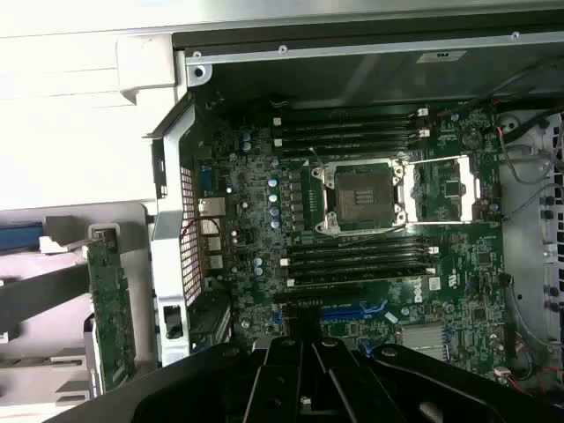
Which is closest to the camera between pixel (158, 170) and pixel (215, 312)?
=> Pixel (158, 170).
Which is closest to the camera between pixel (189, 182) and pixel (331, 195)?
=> Pixel (189, 182).
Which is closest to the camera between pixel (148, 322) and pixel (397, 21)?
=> Pixel (397, 21).
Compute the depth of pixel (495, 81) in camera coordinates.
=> 29.3 cm.
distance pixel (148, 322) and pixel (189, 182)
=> 18.1 cm.
